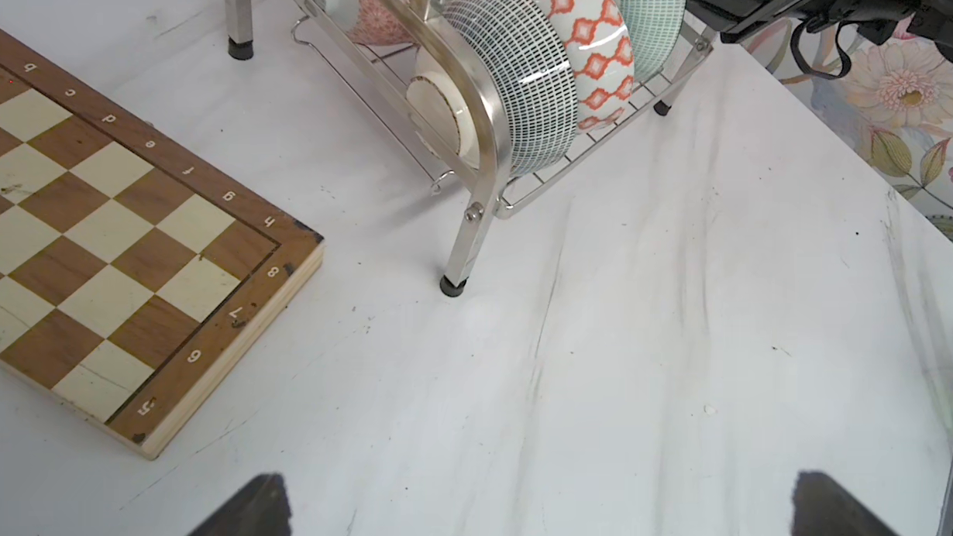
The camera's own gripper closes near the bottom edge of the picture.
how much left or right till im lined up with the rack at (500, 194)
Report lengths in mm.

It comes to 19 millimeters left.

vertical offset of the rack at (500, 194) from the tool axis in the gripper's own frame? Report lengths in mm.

It's 30 millimeters down.

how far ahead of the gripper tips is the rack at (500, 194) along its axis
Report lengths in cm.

Approx. 18.9 centimeters.

